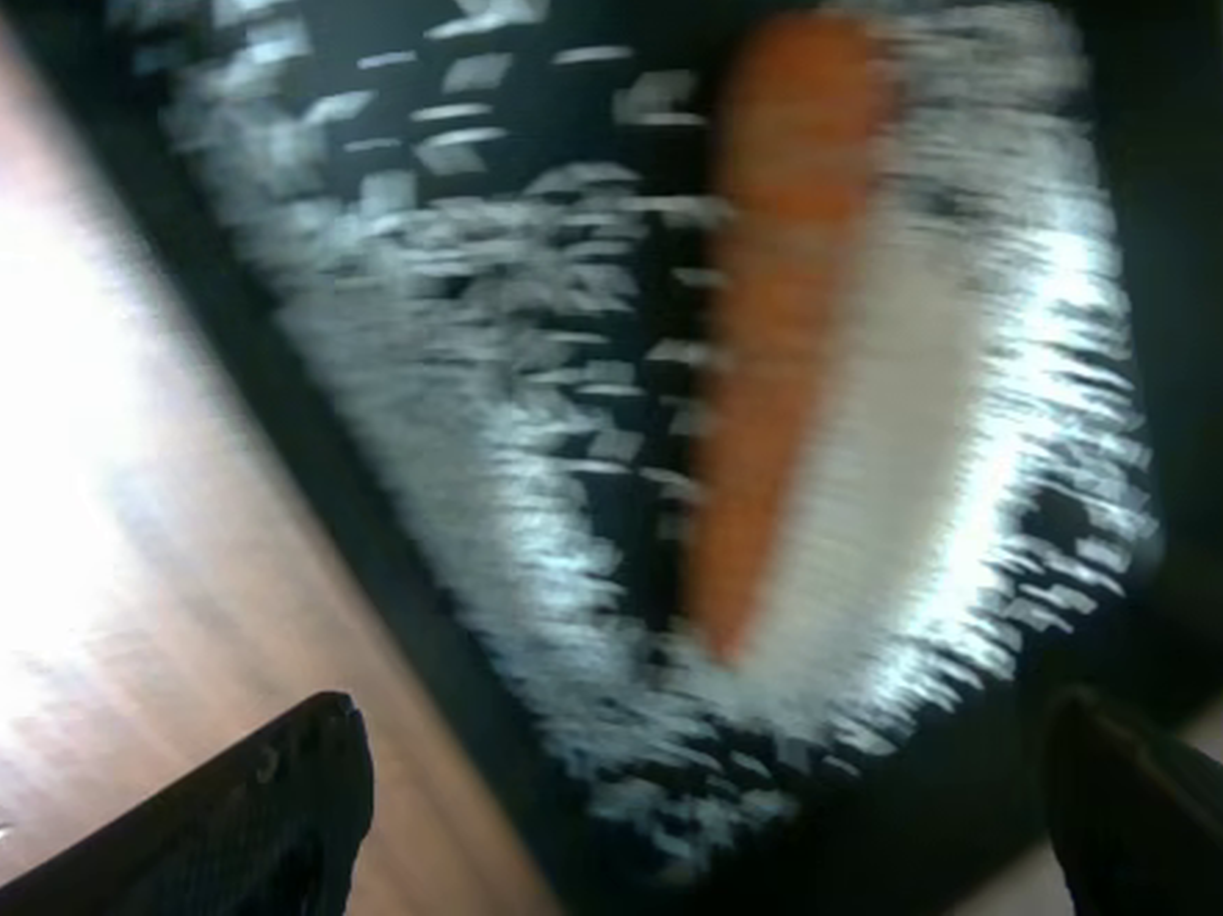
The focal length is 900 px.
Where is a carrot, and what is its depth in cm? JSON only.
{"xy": [809, 89], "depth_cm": 15.2}
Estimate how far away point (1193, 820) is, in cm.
6.7
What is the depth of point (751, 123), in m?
0.157
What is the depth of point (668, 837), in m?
0.212
